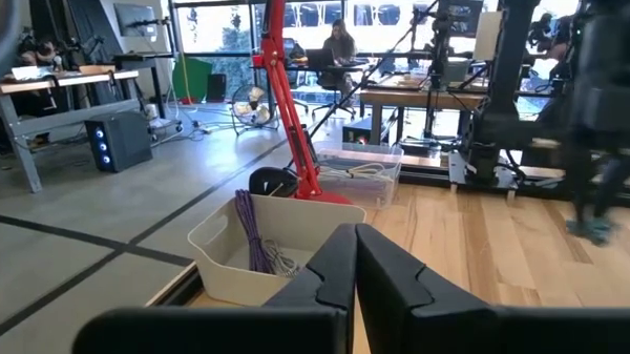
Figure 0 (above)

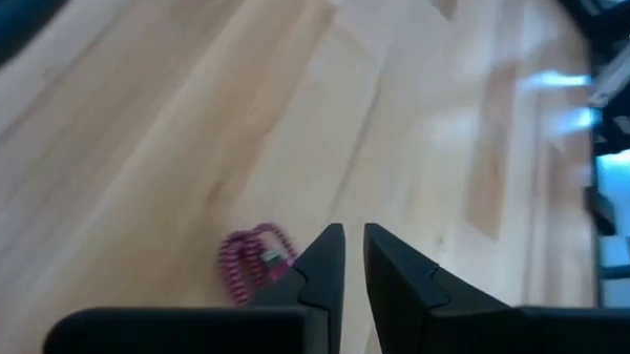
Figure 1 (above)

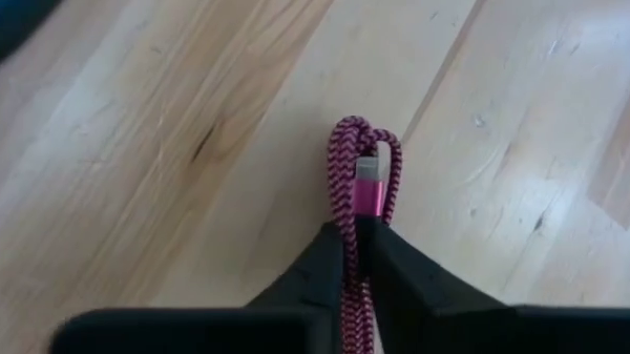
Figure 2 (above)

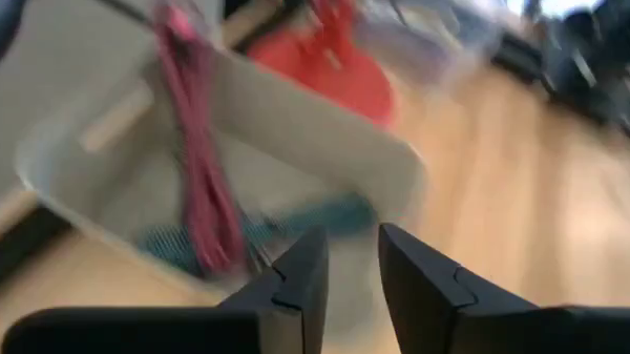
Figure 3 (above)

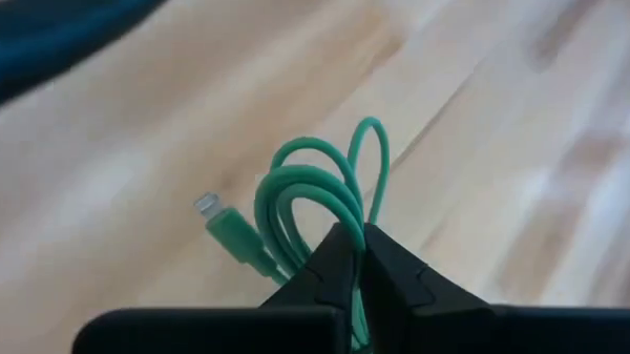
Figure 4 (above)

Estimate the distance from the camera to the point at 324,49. 7in.
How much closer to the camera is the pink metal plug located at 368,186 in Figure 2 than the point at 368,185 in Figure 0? 21in.
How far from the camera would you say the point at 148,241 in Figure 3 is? 9in.
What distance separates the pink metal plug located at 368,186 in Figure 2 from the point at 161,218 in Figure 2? 2in.
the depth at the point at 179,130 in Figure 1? 6in.
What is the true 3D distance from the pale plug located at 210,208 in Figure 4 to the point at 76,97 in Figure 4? 3in.
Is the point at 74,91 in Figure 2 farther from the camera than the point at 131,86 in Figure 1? No.
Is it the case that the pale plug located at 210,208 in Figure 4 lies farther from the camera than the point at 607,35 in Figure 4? No.
